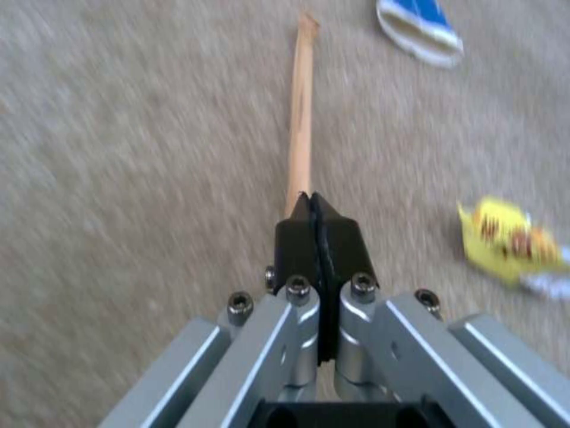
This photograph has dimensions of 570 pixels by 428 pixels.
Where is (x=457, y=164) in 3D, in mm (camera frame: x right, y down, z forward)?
(179, -38, 293)

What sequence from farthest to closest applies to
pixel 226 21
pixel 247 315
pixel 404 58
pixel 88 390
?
1. pixel 404 58
2. pixel 226 21
3. pixel 88 390
4. pixel 247 315

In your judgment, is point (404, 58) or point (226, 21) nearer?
point (226, 21)

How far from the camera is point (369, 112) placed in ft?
0.925

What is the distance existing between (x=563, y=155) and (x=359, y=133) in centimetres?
29.6

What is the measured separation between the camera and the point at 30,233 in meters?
0.153

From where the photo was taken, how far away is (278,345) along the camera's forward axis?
0.077 meters

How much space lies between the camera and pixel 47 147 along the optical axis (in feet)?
0.574

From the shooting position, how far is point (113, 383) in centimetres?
13.5

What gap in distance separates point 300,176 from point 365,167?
80 millimetres

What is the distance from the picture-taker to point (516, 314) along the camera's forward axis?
221 mm

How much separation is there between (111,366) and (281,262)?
0.324 ft

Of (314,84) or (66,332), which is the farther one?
(314,84)

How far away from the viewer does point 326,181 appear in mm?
233

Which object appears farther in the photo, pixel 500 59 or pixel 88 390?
pixel 500 59

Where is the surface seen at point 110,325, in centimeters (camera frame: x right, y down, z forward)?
(-8.9, 4.3, 14.6)

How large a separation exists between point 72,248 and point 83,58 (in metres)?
0.109

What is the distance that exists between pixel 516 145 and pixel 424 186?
0.540ft

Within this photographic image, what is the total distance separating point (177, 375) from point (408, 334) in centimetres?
5.7

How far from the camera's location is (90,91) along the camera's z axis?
19.5cm

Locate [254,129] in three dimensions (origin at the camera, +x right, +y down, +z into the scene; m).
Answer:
(-0.024, -0.052, 0.235)

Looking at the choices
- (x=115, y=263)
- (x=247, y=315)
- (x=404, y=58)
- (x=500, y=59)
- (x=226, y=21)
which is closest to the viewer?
(x=247, y=315)

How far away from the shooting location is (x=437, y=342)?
6.8 centimetres
